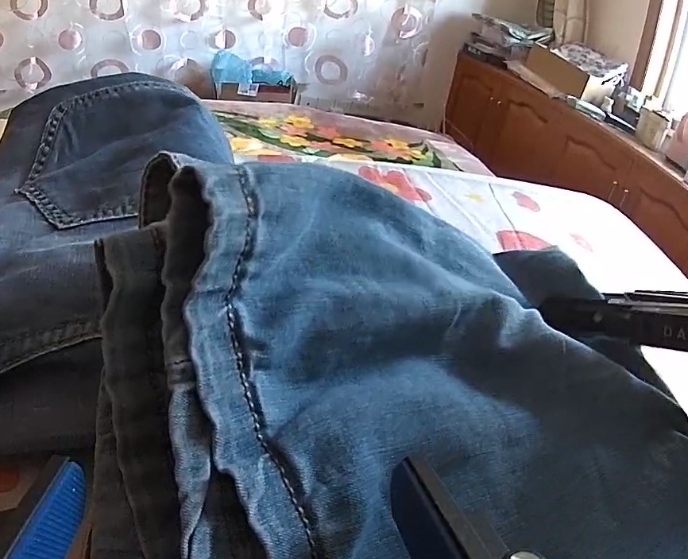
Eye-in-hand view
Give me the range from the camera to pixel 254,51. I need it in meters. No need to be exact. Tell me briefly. About 1.8 m from the camera.
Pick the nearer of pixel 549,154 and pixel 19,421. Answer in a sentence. That's pixel 19,421.
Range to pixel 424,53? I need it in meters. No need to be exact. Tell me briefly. Close to 2.0 m.
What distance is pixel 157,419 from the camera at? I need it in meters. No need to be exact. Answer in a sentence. That's 0.1 m.
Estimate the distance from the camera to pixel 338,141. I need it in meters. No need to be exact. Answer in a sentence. It's about 1.2 m away.
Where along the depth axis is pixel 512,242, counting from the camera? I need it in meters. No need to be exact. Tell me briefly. Roughly 0.4 m.
